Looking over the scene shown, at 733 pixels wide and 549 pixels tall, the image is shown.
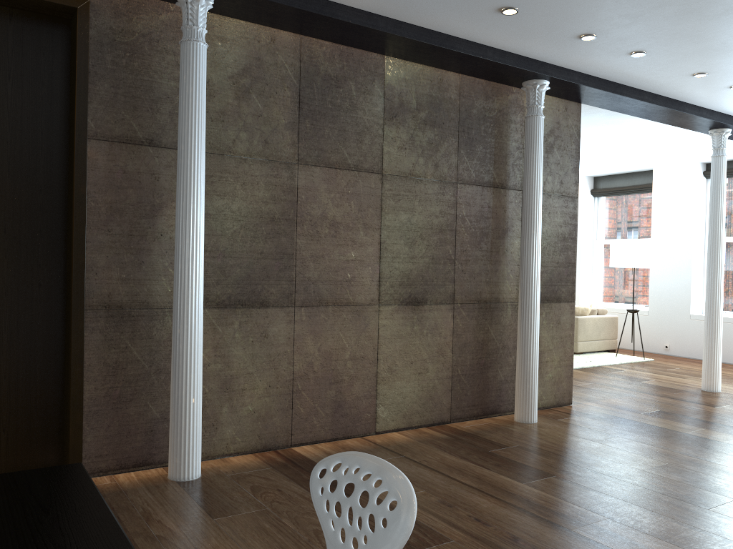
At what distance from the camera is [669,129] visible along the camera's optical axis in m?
7.51

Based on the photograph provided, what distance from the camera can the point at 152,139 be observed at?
3907mm

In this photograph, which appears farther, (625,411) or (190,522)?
(625,411)

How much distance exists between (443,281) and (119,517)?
2.99m

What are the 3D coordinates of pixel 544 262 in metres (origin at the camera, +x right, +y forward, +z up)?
(1.64, 5.86, 0.11)

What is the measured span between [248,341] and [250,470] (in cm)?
84

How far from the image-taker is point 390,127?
488 centimetres

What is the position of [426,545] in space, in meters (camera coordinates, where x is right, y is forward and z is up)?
(0.28, 2.97, -1.27)

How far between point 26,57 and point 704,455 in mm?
5178

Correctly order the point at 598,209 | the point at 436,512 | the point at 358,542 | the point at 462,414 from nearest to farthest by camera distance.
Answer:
1. the point at 358,542
2. the point at 436,512
3. the point at 462,414
4. the point at 598,209

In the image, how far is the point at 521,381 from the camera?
212 inches

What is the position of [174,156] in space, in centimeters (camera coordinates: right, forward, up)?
(-121, 398, 74)

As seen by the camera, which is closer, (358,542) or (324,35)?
(358,542)

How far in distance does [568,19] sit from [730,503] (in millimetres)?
3179

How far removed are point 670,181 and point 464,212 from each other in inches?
243

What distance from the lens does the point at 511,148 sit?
5.59m

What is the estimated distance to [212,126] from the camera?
411 centimetres

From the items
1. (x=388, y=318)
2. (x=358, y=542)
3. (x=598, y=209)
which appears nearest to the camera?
(x=358, y=542)

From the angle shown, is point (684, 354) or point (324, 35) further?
point (684, 354)

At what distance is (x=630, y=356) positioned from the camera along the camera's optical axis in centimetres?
959

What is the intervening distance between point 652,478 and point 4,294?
4106 mm

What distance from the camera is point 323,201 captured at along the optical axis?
15.0 feet

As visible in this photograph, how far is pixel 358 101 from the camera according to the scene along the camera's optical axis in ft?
15.5
